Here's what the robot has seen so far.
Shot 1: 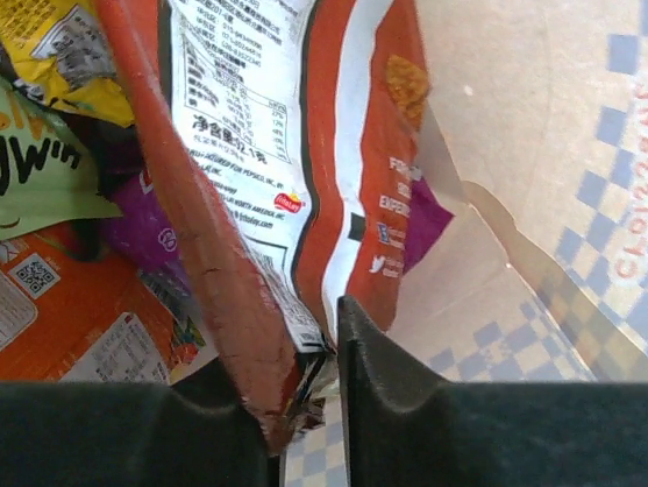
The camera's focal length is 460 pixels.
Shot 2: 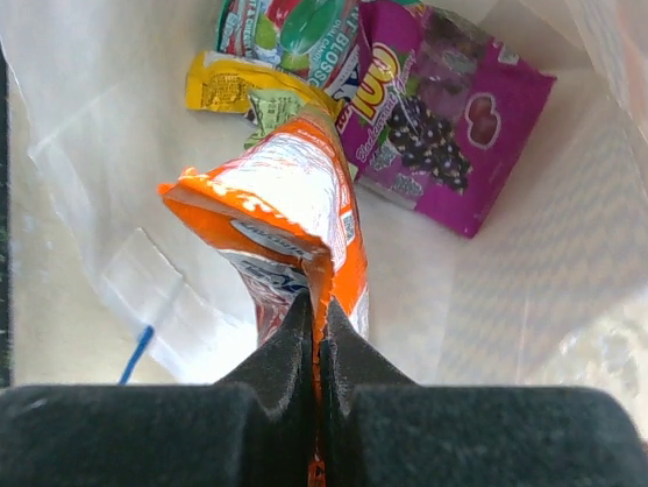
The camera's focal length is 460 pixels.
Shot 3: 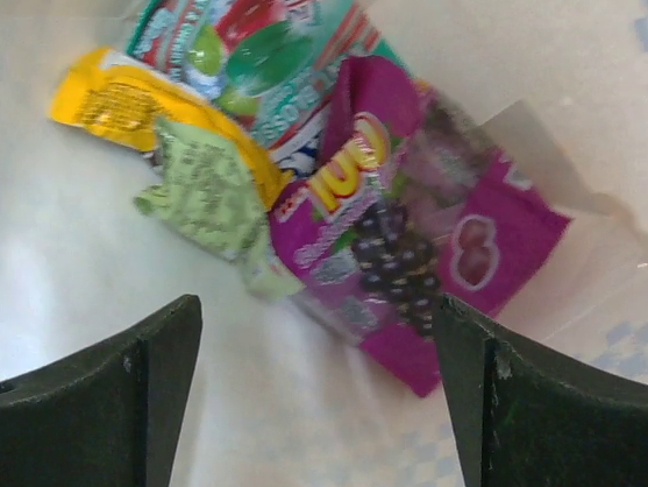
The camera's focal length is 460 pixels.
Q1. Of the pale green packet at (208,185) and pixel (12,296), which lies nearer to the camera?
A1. pixel (12,296)

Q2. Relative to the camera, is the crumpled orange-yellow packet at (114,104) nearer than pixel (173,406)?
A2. no

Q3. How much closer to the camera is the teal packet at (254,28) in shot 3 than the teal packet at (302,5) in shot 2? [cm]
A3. 9.5 centimeters

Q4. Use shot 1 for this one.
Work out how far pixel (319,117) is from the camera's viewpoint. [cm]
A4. 14.7 centimeters

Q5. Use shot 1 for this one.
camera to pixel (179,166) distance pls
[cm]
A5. 8.2 centimeters

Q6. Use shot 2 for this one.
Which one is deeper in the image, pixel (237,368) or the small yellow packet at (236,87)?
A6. the small yellow packet at (236,87)

